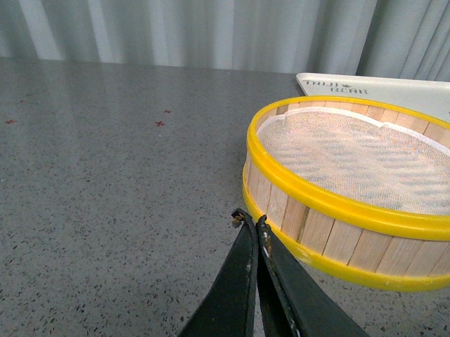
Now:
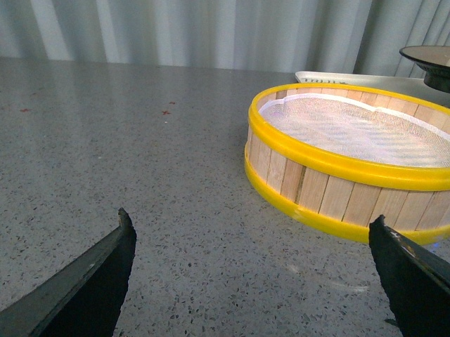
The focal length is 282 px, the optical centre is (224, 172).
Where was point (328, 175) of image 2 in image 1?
[334, 219]
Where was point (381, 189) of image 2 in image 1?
[392, 237]
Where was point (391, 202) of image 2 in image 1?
[403, 250]
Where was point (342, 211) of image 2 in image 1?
[348, 255]
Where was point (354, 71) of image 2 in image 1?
[357, 70]
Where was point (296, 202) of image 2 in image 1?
[298, 241]
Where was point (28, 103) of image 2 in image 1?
[14, 113]
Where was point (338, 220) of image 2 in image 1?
[344, 263]
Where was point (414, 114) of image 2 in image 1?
[424, 132]
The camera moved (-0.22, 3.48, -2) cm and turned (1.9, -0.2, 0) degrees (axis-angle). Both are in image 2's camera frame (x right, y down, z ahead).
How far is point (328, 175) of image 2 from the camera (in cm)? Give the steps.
In image 1: (334, 219)
Lens distortion: small
Without the rotation = (334, 219) rotated by (-1.9, 0.2, 0) degrees = (336, 229)
Parallax in y = 229 - 175 = 54 px
Pixels from centre = 229 - 172 = 57 px
Depth = (focal length × move down - pixels from centre × move ahead) / parallax = (282 × 3.48 - 57 × (-2)) / 54 = (981.36 - (-114)) / 54 = 1095.36 / 54 = 20.3 cm
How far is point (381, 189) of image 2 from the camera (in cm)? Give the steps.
In image 1: (392, 237)
Lens distortion: small
Without the rotation = (392, 237) rotated by (-1.9, 0.2, 0) degrees = (395, 247)
Parallax in y = 247 - 189 = 58 px
Pixels from centre = 247 - 172 = 75 px
Depth = (focal length × move down - pixels from centre × move ahead) / parallax = (282 × 3.48 - 75 × (-2)) / 58 = (981.36 - (-150)) / 58 = 1131.36 / 58 = 19.5 cm
